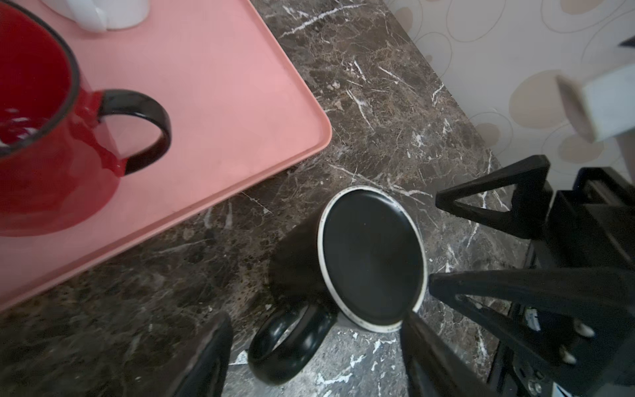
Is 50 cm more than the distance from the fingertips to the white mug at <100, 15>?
Yes
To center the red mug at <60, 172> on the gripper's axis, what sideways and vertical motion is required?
Left 12.1 cm, up 5.0 cm
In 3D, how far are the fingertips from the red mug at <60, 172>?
13.6 cm
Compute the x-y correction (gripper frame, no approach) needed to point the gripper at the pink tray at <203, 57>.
Left 11.9 cm, up 10.7 cm
